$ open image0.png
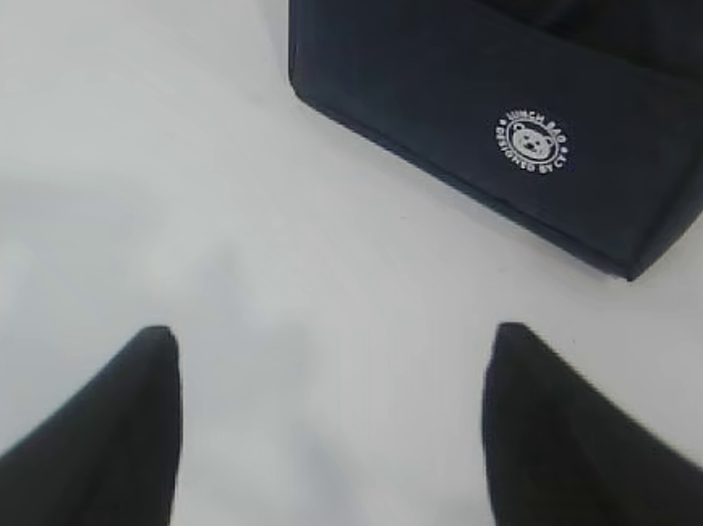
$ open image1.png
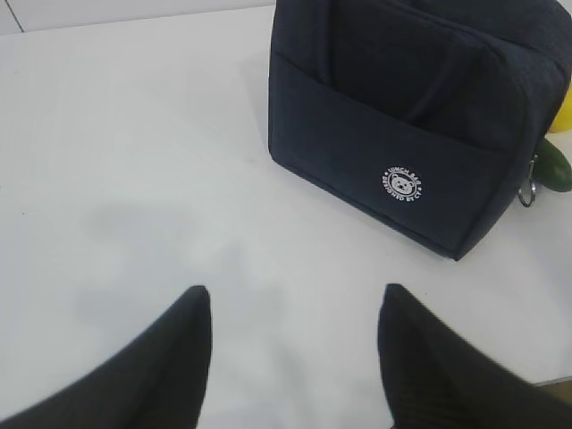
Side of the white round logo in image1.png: right.
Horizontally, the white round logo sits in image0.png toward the right.
